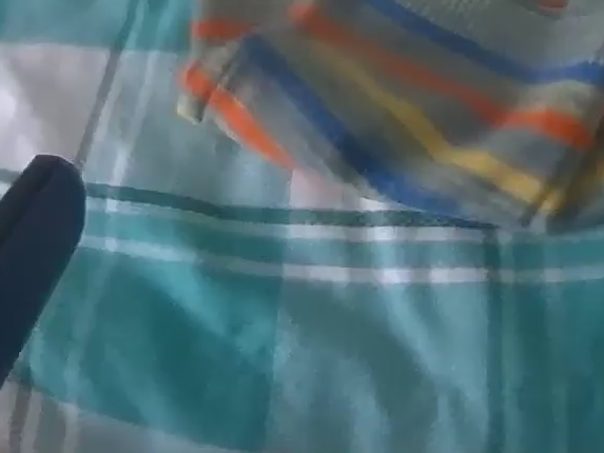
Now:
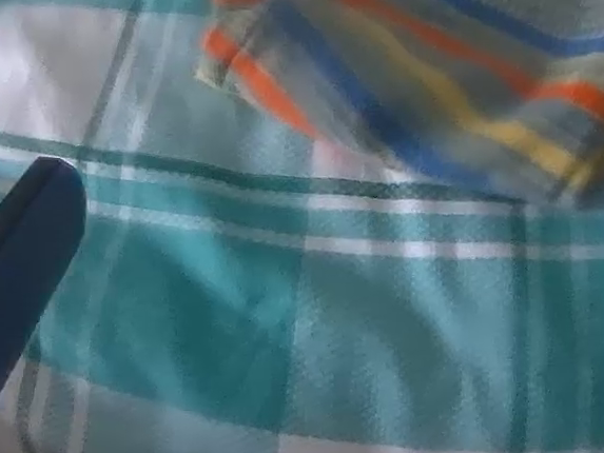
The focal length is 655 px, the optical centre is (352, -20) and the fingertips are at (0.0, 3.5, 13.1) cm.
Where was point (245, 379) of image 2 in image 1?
[228, 403]
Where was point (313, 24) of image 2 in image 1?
[287, 60]
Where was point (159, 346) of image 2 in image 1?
[145, 372]
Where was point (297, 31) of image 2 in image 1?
[272, 66]
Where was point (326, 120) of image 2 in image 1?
[302, 153]
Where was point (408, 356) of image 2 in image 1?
[385, 379]
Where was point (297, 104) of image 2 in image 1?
[274, 138]
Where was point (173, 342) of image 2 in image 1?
[158, 369]
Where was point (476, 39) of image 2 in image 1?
[448, 70]
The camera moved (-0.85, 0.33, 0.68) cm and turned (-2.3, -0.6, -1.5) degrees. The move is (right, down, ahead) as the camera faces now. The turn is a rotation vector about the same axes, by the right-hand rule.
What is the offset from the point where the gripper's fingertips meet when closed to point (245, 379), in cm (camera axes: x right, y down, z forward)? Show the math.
Same point in image 1: (228, 403)
Lens distortion: too large to triangulate
Estimated depth ~ 18.6 cm
Right of the camera ~ -3.6 cm
Down from the camera ~ 13.3 cm
Offset = (right, down, depth) - fingertips = (-3.6, 13.3, 18.6) - (0.0, 3.5, 13.1) = (-3.6, 9.8, 5.5) cm
Between the fingers? no
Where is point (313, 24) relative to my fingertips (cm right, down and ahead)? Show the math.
Same point in image 1: (287, 60)
Lens distortion: small
Without the rotation = (287, 60) rotated by (2.3, 0.6, 1.5) degrees = (292, 32)
Shift in x = 292 - 313 = -21 px
Pixels from centre = 292 - 352 = -60 px
Depth = (focal length * move right - pixels from centre * move ahead) / shift = (655 * (-0.85) - (-60) * 0.68) / (-21) = (-556.75 - (-40.8)) / (-21) = -515.95 / (-21) = 24.6 cm
Right of the camera = (x - centre x) * depth / focal length = (313 - 352) * 24.6 / 655 = -1.5 cm
Down from the camera = (y - centre y) * depth / focal length = (24 - (-20)) * 24.6 / 655 = 1.7 cm
Offset = (right, down, depth) - fingertips = (-1.5, 1.7, 24.6) - (0.0, 3.5, 13.1) = (-1.5, -1.8, 11.5) cm
Between the fingers? no
